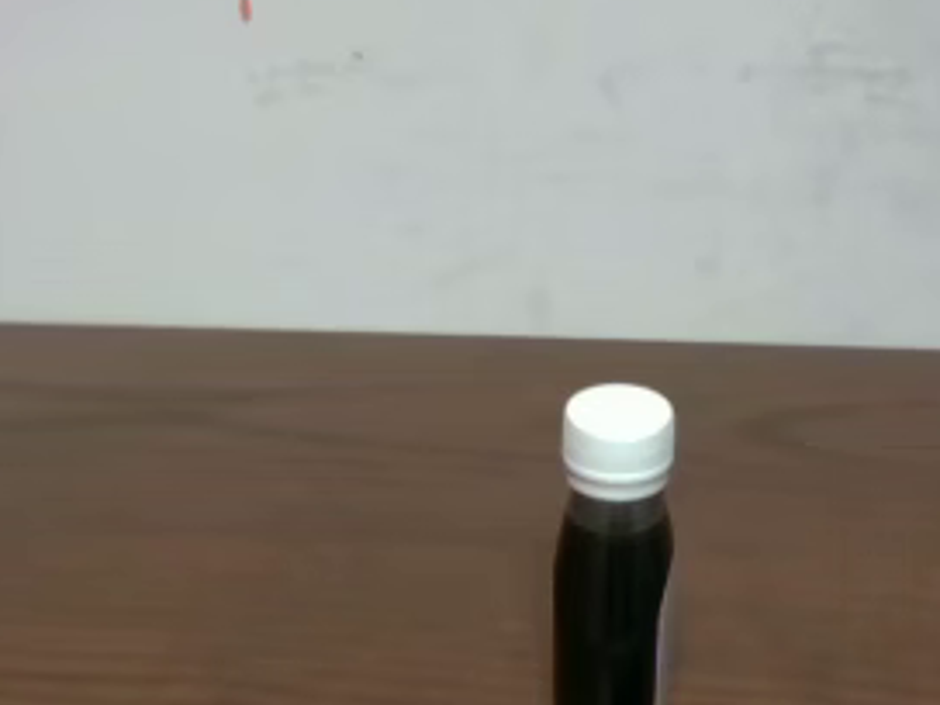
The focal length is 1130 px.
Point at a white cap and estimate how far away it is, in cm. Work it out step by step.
Location: (620, 419)
Endpoints: (618, 385), (618, 499)
Size in pixels = 499 - 385 = 114 px
Actual size ≈ 3.1 cm
Depth = focal length * actual size / size in pixels = 1130 * 3.1 / 114 = 30.7 cm
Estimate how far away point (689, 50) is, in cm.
53.9
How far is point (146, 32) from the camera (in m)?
0.552
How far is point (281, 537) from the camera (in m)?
0.454
